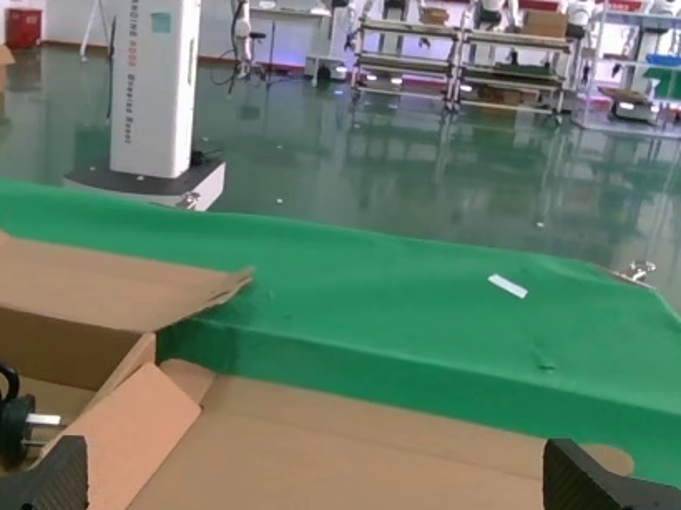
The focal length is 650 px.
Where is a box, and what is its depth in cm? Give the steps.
Pixel: (540, 22)
Edge pixels: (524, 22), (566, 26)
Apparent span = √((566 − 524)² + (26 − 22)²) = 42 px
True span ≈ 35.3 cm
Distance = focal length × true span ÷ apparent span = 650 × 35.3 ÷ 42 = 546.3 cm
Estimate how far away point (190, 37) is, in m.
2.519
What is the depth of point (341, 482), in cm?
37.6
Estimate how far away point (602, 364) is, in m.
0.532
